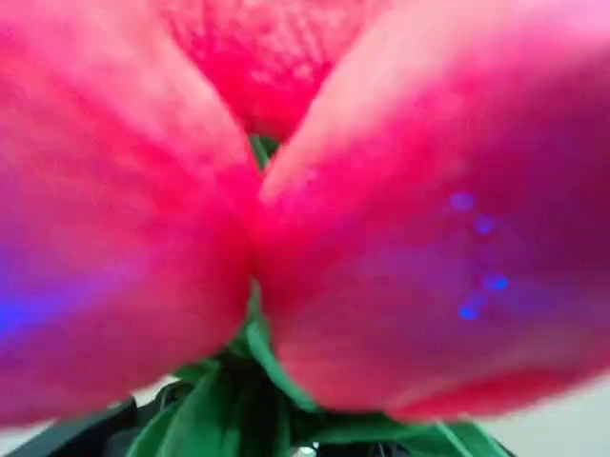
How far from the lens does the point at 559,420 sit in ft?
2.041
